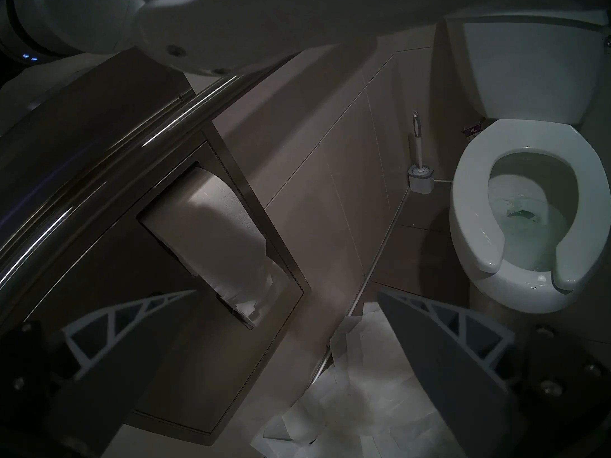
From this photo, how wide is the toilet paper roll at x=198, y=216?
0.123 metres

